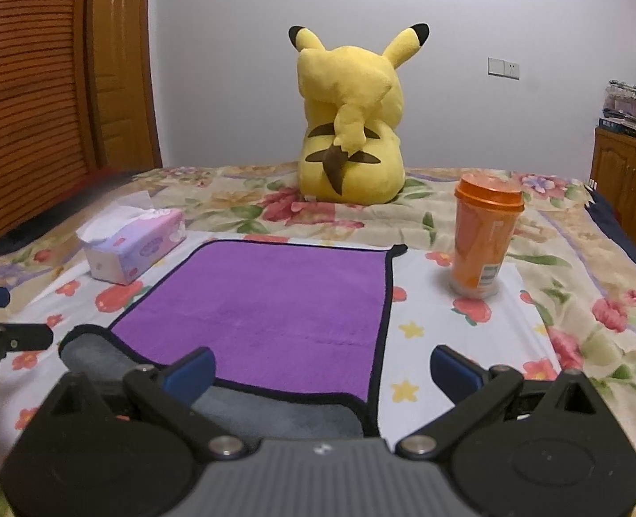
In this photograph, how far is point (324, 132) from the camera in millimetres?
653

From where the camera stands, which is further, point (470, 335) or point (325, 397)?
point (470, 335)

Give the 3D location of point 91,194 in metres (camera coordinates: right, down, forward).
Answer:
(-0.634, -0.185, 0.751)

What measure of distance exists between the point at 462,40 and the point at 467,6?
7.78 inches

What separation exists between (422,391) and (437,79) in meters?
1.547

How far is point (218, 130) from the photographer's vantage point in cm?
171.4

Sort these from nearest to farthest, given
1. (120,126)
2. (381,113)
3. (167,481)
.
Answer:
(167,481)
(381,113)
(120,126)

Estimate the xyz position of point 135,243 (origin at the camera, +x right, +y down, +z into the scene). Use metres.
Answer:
(-0.253, -0.023, 0.405)

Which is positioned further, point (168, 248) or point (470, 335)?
point (168, 248)

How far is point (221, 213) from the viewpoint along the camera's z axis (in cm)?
67.9

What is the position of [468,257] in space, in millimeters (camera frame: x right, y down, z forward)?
(167, -2, 339)

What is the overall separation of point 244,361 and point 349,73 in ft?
1.758

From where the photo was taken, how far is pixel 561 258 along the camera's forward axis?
0.455 m

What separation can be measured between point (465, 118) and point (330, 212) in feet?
3.921

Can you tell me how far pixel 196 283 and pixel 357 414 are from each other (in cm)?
27.6

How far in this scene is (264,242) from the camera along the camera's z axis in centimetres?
48.9

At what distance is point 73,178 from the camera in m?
0.762

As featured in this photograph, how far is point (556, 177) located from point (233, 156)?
159.4 cm

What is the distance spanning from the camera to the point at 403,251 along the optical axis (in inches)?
17.83

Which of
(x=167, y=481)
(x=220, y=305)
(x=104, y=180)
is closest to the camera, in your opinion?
(x=167, y=481)

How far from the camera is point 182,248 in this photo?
49.4 cm

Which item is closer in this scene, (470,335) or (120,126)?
(470,335)

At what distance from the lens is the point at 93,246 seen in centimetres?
39.0
